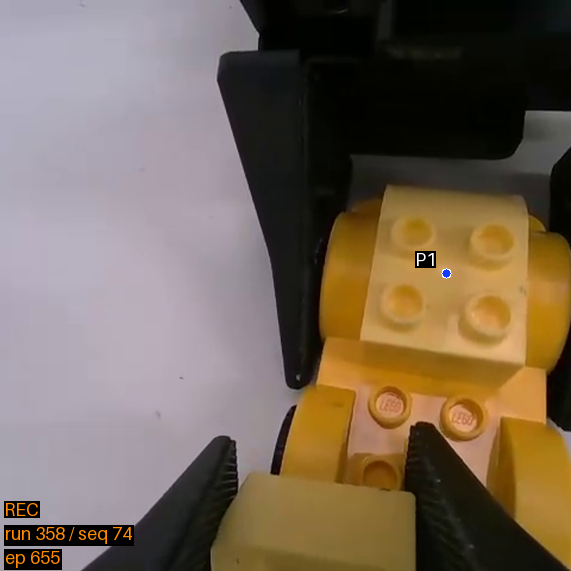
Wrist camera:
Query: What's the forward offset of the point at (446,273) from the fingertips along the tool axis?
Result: 1.9 centimetres
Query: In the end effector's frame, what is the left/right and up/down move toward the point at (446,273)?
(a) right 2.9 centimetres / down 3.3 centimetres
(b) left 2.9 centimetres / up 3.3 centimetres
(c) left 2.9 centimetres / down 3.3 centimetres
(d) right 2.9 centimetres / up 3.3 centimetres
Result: d
